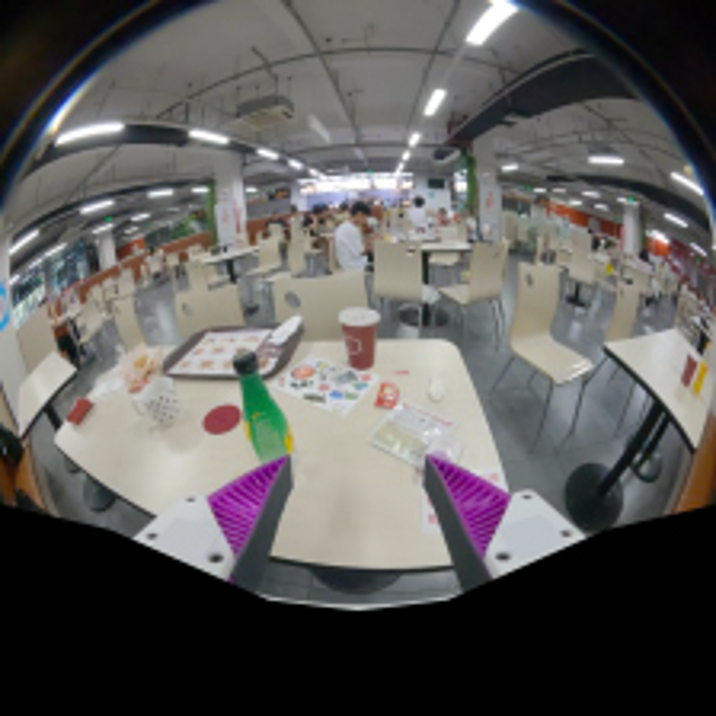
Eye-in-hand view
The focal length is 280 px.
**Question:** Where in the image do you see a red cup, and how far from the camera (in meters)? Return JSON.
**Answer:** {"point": [359, 334], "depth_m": 0.60}

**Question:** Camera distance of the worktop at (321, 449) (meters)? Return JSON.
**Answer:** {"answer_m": 0.45}

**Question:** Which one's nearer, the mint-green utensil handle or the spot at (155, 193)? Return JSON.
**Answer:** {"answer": null}

